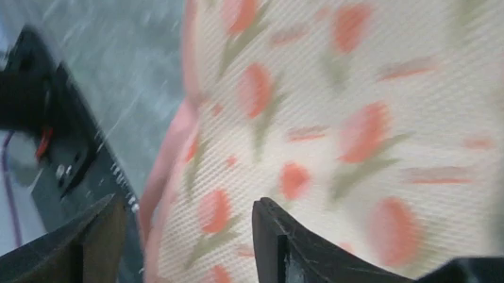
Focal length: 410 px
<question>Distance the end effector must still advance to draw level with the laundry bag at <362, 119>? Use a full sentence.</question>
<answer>The approach depth from the fingertips to the laundry bag at <362, 119> is about 5.8 cm.</answer>
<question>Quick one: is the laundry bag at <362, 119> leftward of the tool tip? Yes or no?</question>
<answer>No</answer>
